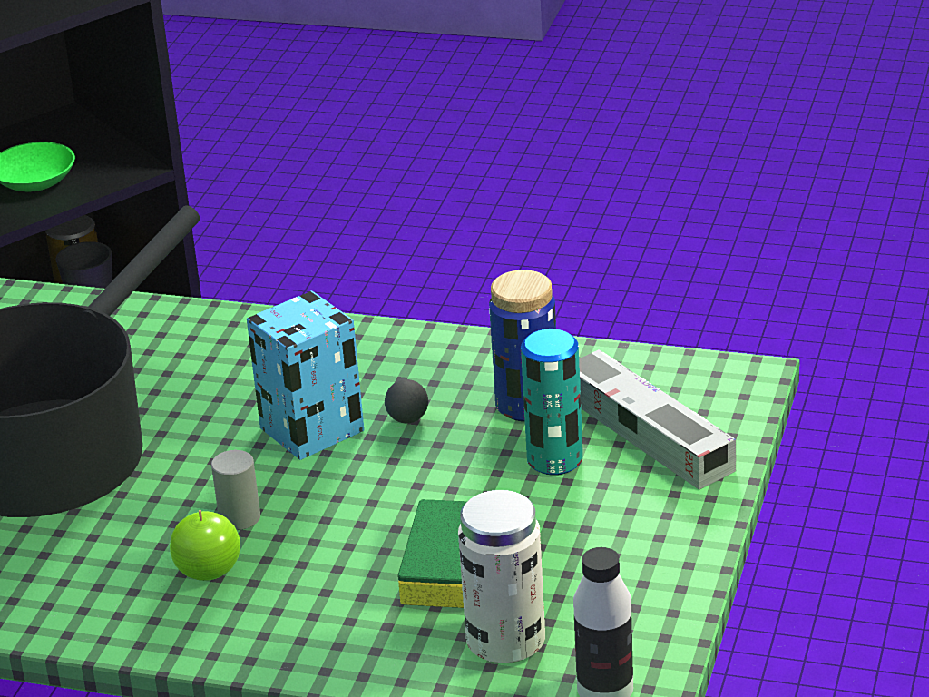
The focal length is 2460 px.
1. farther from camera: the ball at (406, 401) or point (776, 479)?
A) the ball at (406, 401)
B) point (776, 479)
B) point (776, 479)
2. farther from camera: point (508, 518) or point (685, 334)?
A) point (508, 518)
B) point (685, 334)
B) point (685, 334)
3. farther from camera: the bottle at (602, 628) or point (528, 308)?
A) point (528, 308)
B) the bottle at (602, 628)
A) point (528, 308)
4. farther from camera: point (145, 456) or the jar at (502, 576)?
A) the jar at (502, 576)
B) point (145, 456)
B) point (145, 456)
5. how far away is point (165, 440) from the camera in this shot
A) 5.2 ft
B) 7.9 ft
B) 7.9 ft
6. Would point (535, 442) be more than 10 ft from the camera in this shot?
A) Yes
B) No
B) No
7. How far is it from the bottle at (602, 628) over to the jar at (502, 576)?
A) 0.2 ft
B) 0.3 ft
B) 0.3 ft
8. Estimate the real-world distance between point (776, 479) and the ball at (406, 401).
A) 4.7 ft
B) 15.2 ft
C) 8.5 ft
A) 4.7 ft
